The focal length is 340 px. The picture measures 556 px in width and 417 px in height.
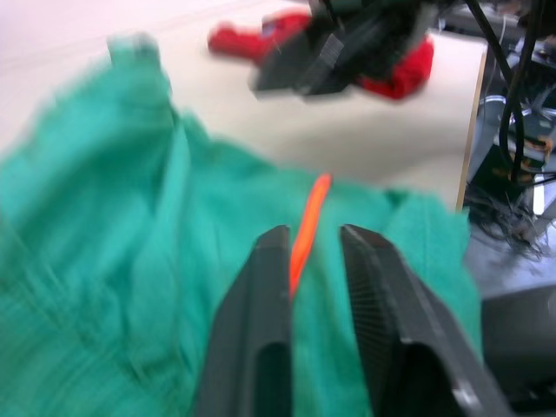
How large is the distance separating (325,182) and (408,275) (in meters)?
0.14

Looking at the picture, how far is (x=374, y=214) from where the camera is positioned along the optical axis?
0.615ft

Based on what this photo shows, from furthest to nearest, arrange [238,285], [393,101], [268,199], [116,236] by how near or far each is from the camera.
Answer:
1. [393,101]
2. [268,199]
3. [116,236]
4. [238,285]

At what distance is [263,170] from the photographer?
218mm

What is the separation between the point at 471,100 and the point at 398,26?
10.86 inches

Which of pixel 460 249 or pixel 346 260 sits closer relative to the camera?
pixel 346 260

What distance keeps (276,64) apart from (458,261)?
0.14 m

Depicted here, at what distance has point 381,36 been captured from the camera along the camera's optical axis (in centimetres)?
17.5

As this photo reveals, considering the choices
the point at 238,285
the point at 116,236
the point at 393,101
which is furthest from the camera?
the point at 393,101

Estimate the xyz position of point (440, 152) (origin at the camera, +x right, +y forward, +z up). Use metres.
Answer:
(0.141, 0.292, 0.047)

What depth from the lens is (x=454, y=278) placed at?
13.6 cm

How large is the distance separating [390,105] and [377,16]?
194mm

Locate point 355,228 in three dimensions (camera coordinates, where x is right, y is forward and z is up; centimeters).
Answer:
(2.0, 8.8, -0.6)

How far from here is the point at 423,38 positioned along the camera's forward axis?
0.19m

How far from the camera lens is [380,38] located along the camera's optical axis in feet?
0.57

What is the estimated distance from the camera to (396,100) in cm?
36.8

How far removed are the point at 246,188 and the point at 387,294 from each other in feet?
0.46

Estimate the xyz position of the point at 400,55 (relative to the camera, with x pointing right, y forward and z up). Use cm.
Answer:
(6.7, 18.4, 8.2)

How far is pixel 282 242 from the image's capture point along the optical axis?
8.5 cm

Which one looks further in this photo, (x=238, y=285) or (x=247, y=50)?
(x=247, y=50)

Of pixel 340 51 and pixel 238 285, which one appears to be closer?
pixel 238 285

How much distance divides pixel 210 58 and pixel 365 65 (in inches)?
11.17

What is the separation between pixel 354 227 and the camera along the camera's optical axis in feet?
0.29
